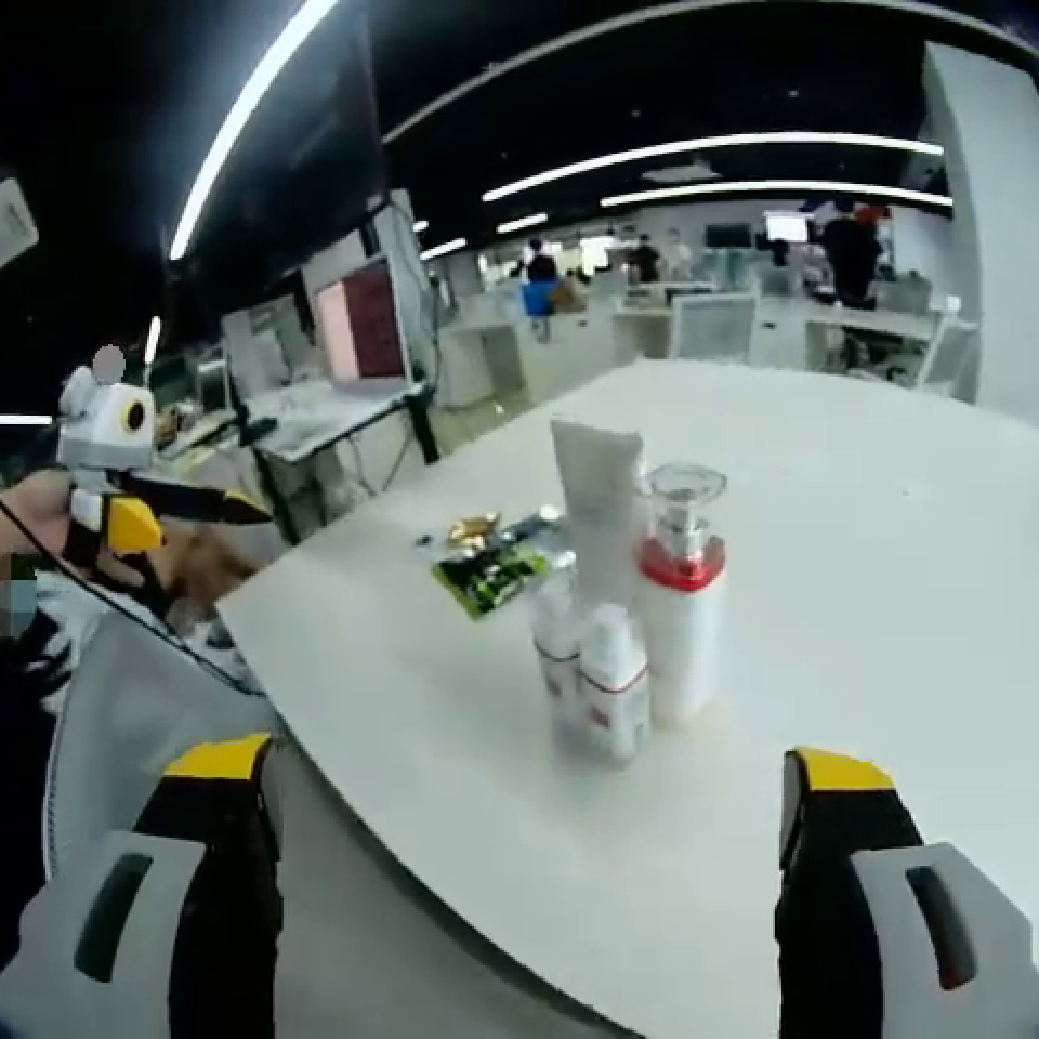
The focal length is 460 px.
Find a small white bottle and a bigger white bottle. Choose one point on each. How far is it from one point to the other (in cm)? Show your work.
Small white bottle: at (611, 643), depth ≈ 20.3 cm
Bigger white bottle: at (678, 553), depth ≈ 20.5 cm
Difference in the image plane ≈ 5.3 cm
Depth difference = 20.5 − 20.3 = 0.2 cm
Distance = √(difference in the image plane² + depth difference²) = √(5.3² + 0.2²) = 5.3 cm
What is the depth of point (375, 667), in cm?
37.6
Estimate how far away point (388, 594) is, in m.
0.469
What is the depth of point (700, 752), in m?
0.248
